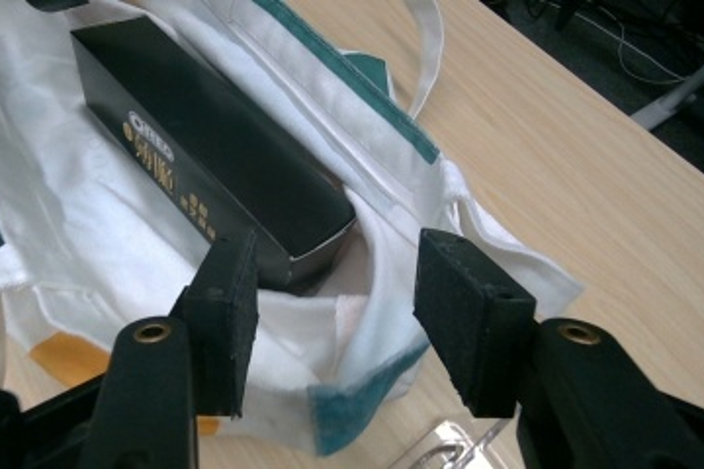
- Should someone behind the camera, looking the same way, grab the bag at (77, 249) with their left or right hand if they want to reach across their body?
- Right.
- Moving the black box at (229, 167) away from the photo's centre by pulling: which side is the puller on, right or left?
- Left.
